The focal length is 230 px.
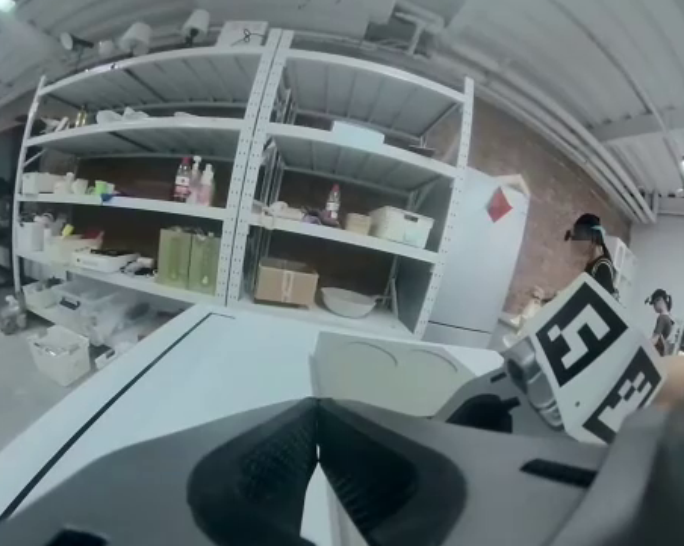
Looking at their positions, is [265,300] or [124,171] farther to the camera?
[124,171]

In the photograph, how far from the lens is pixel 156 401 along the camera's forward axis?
172 mm

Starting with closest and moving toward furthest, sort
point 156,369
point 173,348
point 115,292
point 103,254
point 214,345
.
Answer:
1. point 156,369
2. point 173,348
3. point 214,345
4. point 103,254
5. point 115,292

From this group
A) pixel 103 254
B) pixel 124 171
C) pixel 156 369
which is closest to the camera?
pixel 156 369

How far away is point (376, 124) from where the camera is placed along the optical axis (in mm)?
1516

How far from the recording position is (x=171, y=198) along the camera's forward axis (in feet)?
3.06

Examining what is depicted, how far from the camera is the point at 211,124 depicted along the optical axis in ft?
2.79

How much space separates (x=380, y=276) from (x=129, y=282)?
1627 millimetres

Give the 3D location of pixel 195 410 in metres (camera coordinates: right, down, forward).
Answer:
(-0.150, 0.145, 0.184)

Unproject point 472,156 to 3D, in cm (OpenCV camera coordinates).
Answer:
(110.7, -97.5, 172.9)

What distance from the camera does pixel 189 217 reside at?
1.44 m

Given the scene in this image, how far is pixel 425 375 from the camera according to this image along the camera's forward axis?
0.29m

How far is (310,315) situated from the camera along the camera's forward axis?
42.42 inches

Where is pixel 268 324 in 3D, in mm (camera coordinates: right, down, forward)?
(-153, 108, 453)

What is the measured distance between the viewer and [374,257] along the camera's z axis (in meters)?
1.71

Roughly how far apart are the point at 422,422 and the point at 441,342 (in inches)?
52.41

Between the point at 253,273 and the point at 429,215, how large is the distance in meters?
1.15

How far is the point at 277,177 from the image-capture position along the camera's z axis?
1471 mm

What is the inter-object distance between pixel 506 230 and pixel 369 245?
0.82m

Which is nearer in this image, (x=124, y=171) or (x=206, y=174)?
(x=206, y=174)

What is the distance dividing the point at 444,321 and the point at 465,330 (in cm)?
17.2

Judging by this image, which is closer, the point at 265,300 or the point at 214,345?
the point at 214,345

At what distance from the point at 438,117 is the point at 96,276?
2.18m
